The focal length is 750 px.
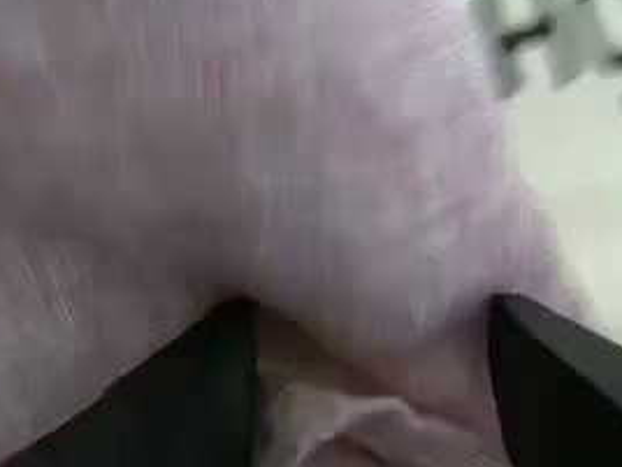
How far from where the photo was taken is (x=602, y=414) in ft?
0.25

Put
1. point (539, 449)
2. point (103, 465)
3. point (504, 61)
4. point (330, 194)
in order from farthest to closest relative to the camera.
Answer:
1. point (504, 61)
2. point (330, 194)
3. point (539, 449)
4. point (103, 465)

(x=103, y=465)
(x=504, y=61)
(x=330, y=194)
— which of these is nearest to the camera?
(x=103, y=465)

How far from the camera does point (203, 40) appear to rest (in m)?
0.12

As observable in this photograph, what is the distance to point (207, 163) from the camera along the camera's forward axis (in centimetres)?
11.7

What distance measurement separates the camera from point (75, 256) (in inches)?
4.83

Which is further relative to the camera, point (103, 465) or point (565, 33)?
point (565, 33)

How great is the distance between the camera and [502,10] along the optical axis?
0.21 meters

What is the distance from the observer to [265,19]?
0.12m

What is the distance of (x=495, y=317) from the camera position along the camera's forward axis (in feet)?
0.34

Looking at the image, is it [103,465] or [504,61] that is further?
[504,61]

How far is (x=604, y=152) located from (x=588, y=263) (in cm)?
3.2

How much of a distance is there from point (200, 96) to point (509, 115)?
0.12 metres

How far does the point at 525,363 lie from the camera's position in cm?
9.3

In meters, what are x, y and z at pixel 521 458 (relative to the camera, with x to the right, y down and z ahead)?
(0.026, 0.028, 0.095)

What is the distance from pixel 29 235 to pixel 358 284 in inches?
2.12

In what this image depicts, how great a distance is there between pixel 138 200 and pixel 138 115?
13 millimetres

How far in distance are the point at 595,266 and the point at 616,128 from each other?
1.56 inches

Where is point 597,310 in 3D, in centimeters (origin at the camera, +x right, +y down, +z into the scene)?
(7.7, 2.0, 20.4)

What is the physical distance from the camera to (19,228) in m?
0.12

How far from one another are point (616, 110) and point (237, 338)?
0.517 ft

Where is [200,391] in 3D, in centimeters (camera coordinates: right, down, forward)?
(-1.1, 1.6, 7.8)
